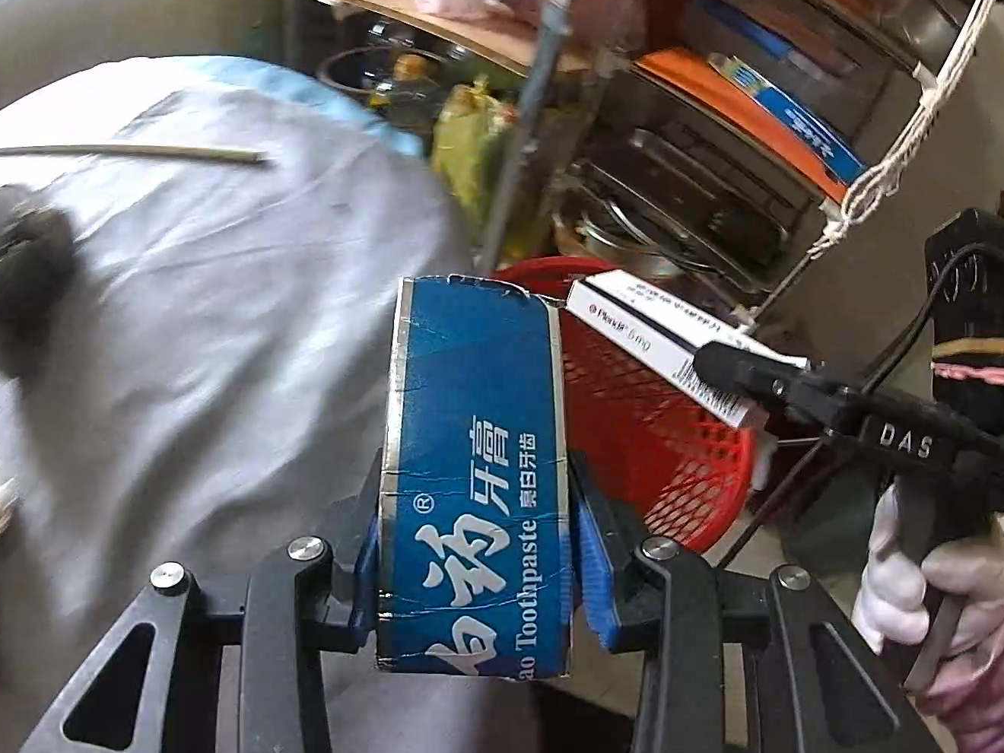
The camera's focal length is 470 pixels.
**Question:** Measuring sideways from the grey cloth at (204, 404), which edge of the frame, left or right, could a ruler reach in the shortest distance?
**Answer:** Left.

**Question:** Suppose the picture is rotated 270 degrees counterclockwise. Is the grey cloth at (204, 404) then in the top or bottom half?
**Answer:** Top.

